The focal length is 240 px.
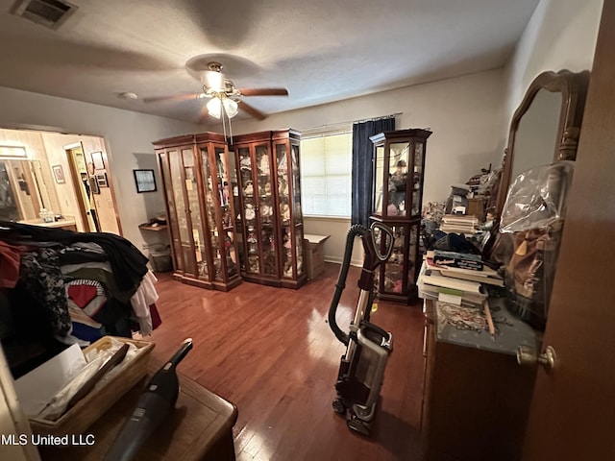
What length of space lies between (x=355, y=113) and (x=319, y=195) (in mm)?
1365

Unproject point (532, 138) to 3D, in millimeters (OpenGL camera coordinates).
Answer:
(1409, 574, -1519)

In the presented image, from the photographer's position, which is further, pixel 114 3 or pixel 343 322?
pixel 343 322

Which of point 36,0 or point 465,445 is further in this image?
point 36,0

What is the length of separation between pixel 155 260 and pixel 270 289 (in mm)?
2163

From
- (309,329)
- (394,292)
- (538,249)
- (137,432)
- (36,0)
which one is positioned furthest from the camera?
(394,292)

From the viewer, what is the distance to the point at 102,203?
12.7 ft

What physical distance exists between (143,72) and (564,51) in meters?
3.28

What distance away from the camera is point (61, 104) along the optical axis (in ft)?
9.87

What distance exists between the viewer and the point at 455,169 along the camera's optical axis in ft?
9.97

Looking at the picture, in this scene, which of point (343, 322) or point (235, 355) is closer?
point (235, 355)

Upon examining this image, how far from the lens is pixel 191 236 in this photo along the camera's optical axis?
11.2 feet

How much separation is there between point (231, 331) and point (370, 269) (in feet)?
5.39

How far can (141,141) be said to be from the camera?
3.89m

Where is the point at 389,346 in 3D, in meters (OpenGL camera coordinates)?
(0.45, -0.64, -1.34)

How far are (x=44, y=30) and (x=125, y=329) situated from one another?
2.15m

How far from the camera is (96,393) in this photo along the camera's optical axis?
0.64 m

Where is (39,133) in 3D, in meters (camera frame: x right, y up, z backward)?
(-4.43, 1.60, -4.02)

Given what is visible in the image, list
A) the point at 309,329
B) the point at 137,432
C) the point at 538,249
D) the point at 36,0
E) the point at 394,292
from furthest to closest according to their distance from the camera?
the point at 394,292 → the point at 309,329 → the point at 36,0 → the point at 538,249 → the point at 137,432

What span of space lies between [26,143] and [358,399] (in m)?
6.04

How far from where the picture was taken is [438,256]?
1.36 m

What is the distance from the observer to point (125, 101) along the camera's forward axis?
327cm

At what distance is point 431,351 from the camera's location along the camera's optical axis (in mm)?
1052
